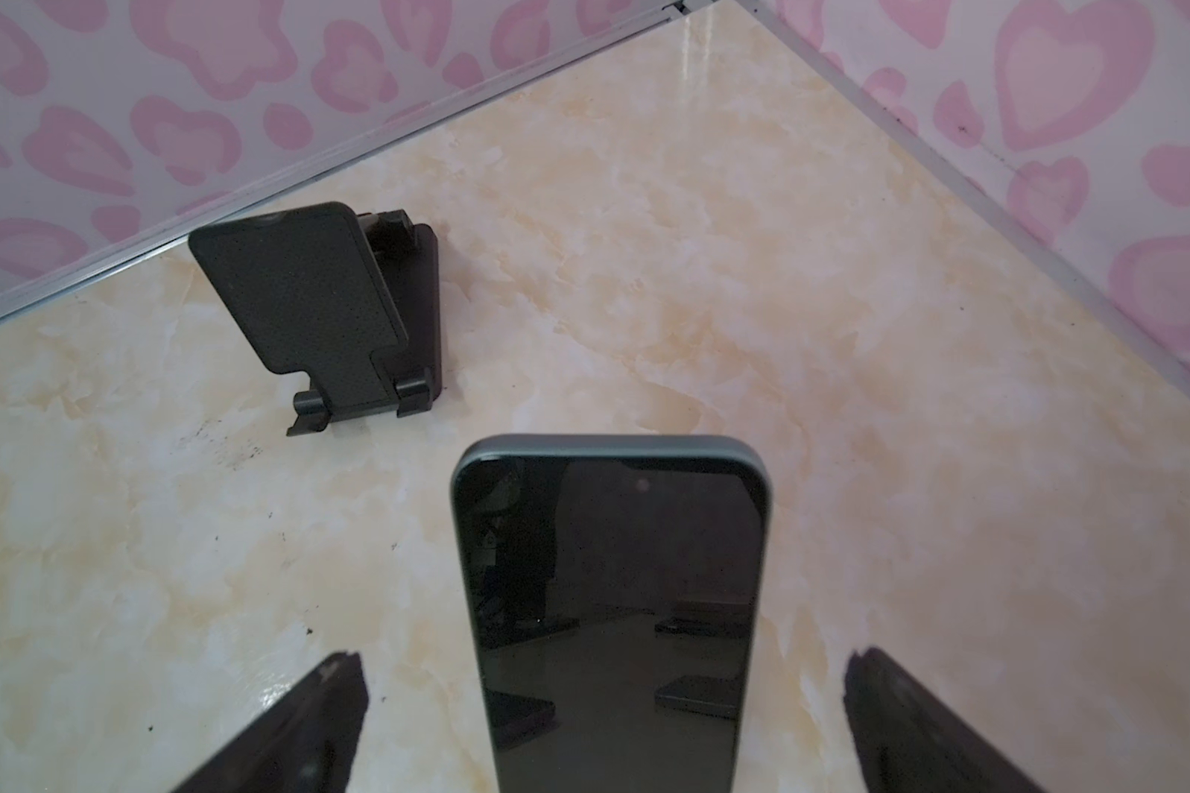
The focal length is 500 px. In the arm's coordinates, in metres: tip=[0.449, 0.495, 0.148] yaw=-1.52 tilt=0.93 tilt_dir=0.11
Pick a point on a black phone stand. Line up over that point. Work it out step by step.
Black phone stand: pixel (324, 278)
Going straight down, the gripper lands at: (606, 674)
Offset right in the picture ≈ -0.122 m
Offset up in the picture ≈ 0.141 m
Picture right, in the arm's axes = (cos(yaw), sin(yaw)) = (cos(-1.52), sin(-1.52)) = (0.051, -0.999)
Picture up, in the arm's axes = (-sin(yaw), cos(yaw)) = (0.999, 0.051)
Move = offset right · picture right + offset up · picture up = -0.122 · (0.051, -0.999) + 0.141 · (0.999, 0.051) = (0.135, 0.129) m
Goal = tip + move = (0.449, 0.495) + (0.135, 0.129) = (0.584, 0.624) m
Length of the move = √(0.135² + 0.129²) = 0.187 m
Already lined up (within 0.02 m)? 0.187 ≥ 0.02, so no
